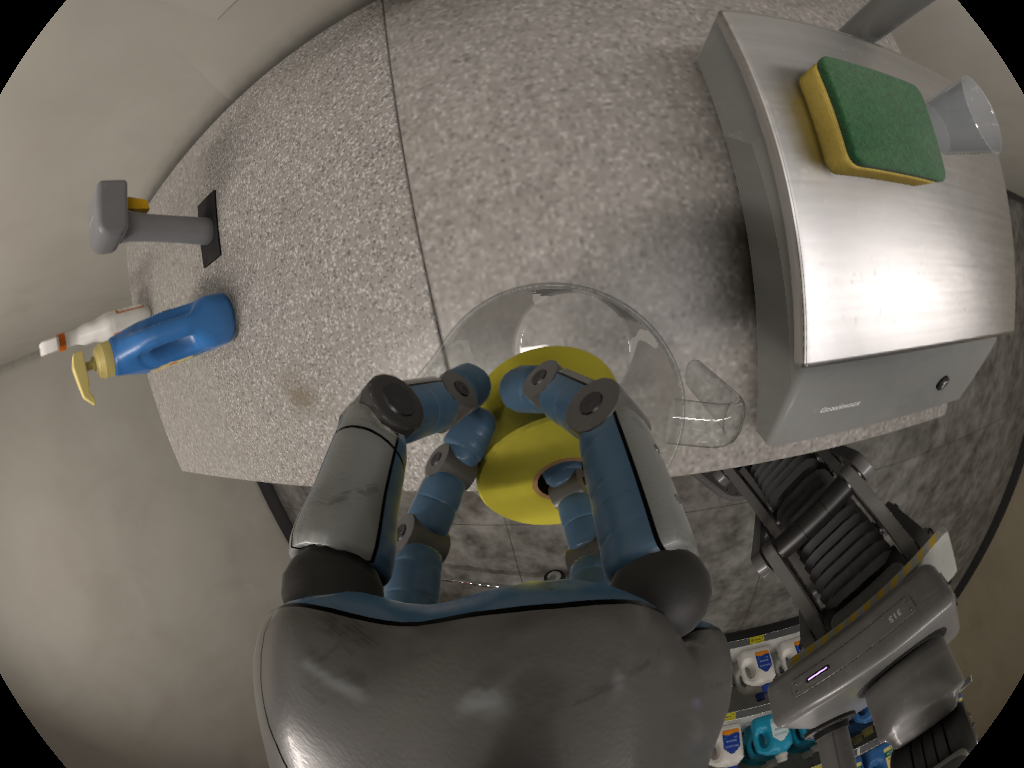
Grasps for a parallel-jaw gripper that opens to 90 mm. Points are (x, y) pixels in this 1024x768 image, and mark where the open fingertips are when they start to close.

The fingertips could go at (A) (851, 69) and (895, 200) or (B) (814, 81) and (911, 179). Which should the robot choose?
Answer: A

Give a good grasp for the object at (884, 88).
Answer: [[808, 62], [858, 191]]

